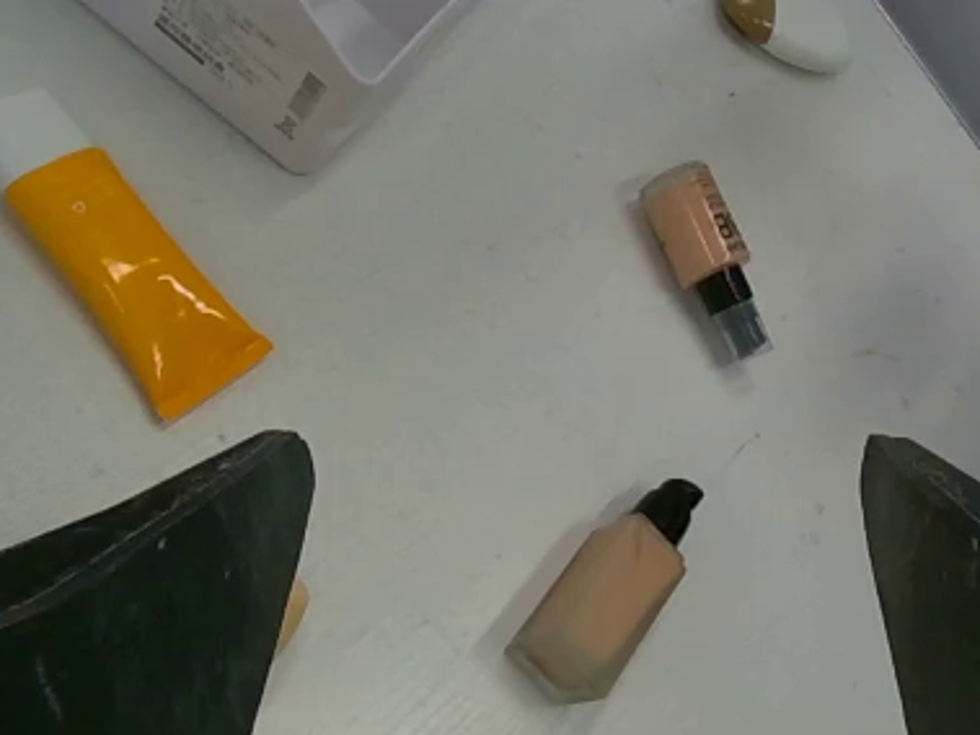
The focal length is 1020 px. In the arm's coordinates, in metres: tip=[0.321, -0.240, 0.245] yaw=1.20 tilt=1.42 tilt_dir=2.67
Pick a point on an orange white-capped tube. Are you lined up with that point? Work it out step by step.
Orange white-capped tube: at (115, 252)
Going straight down, the gripper lands at: (207, 689)
Error right in the picture ~ -0.059 m
Error up in the picture ~ 0.128 m
Picture right, in the arm's axes = (cos(yaw), sin(yaw)) = (cos(1.20), sin(1.20)) = (0.362, 0.932)
Picture up, in the arm's axes = (-sin(yaw), cos(yaw)) = (-0.932, 0.362)
Move = error right * picture right + error up * picture up = -0.059 * (0.362, 0.932) + 0.128 * (-0.932, 0.362) = (-0.141, -0.009) m
Goal = tip + move = (0.321, -0.240) + (-0.141, -0.009) = (0.180, -0.249) m
Length of the move = sqrt((-0.141)**2 + (-0.009)**2) = 0.141 m
Lined up (within 0.02 m)? 0.141 >= 0.02, so no
